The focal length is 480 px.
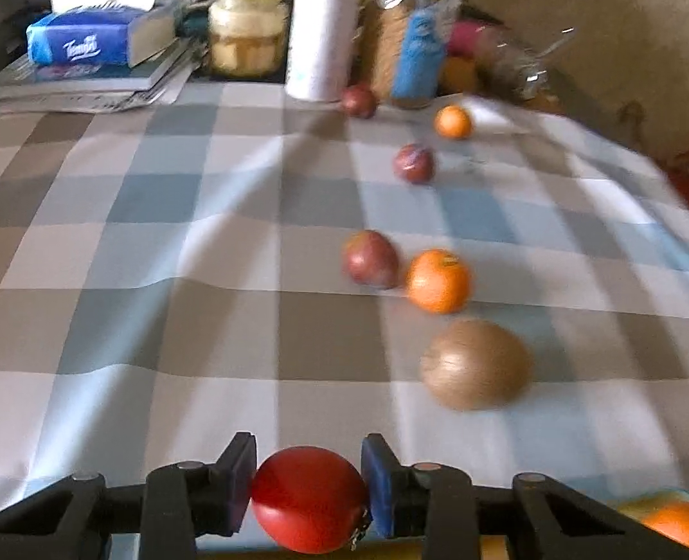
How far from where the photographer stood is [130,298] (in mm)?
269

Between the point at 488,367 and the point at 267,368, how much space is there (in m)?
0.115

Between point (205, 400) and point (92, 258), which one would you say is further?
point (92, 258)

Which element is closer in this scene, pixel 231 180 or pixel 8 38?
pixel 231 180

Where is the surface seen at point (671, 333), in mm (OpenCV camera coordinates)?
(278, 36, 334)

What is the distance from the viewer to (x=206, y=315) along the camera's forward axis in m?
0.267

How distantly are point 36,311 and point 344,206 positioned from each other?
0.757 ft

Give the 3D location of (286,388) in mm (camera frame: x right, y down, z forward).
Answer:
(-30, 57, 245)

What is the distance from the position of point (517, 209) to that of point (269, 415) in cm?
29.0

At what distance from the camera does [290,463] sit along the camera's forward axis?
123mm

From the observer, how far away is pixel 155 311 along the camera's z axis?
0.256m

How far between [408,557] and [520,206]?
1.077ft

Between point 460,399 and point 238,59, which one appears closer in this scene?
point 460,399

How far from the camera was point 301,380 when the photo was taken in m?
0.250

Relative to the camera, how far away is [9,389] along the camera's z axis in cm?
21.0

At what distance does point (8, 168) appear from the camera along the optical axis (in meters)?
0.347

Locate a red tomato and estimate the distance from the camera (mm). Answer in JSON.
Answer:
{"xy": [310, 497], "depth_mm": 116}

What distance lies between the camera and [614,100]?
64.99 inches
